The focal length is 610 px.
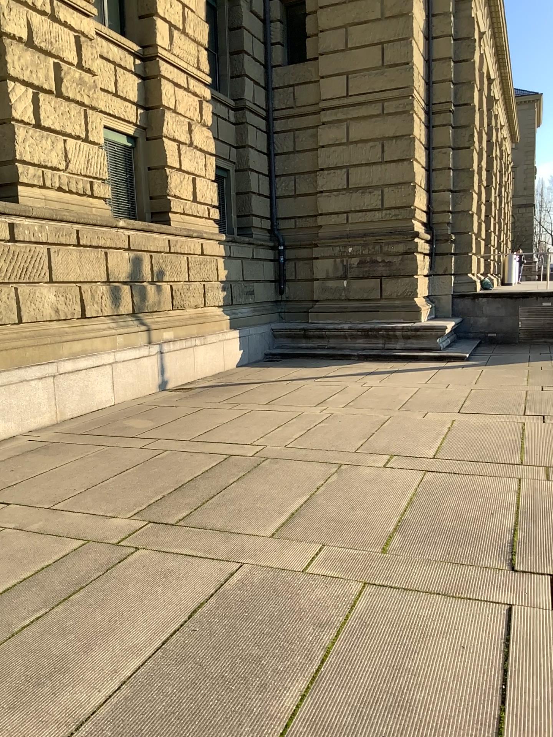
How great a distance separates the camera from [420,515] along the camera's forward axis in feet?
13.8

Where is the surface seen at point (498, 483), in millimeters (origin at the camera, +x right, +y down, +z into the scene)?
(1701, 941, 4656)

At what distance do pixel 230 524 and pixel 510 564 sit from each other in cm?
180

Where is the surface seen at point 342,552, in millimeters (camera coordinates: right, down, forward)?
(408, 1163, 3689)

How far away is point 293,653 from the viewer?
269 centimetres

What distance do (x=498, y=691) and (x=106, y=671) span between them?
5.31ft

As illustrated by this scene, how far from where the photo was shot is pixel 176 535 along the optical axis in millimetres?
4027

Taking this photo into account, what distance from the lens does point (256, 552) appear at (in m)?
3.75

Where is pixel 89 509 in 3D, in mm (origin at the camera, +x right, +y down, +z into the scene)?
(-1356, 1088, 4449)

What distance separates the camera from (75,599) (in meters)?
3.25

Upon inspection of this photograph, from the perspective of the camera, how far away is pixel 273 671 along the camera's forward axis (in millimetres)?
2578

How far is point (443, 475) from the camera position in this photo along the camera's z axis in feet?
16.2

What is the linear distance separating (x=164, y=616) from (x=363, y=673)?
105 centimetres

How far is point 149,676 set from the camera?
257cm

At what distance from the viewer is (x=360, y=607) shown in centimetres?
306
